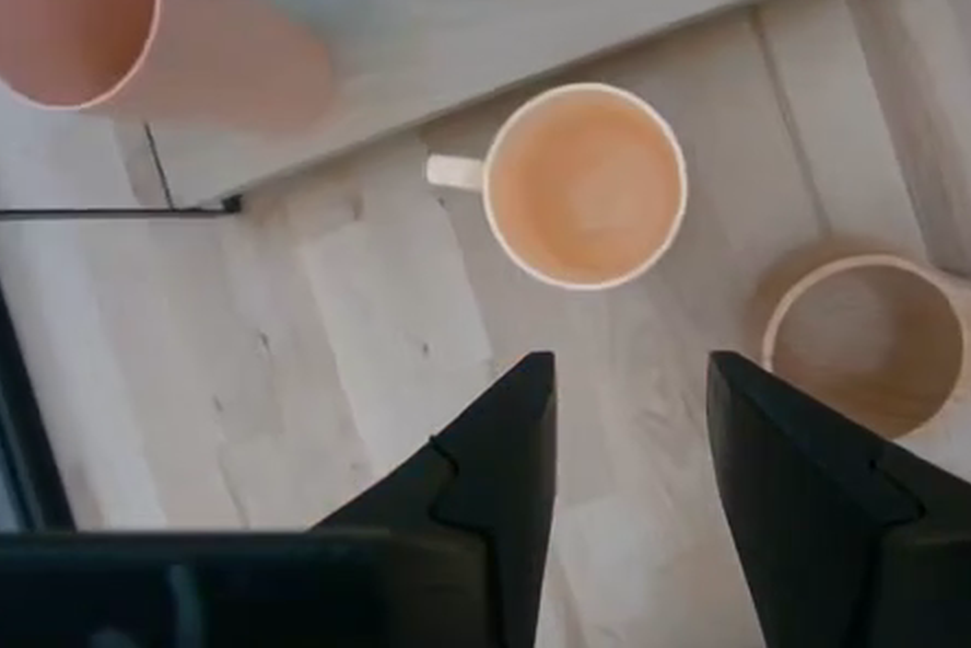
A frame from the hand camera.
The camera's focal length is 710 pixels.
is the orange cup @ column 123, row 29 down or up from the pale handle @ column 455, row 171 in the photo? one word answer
Up
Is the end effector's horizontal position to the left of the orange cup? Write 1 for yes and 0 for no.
0
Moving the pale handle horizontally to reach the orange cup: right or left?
Left
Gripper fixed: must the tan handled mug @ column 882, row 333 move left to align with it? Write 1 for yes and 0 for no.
1
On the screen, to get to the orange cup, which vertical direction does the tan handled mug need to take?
Up
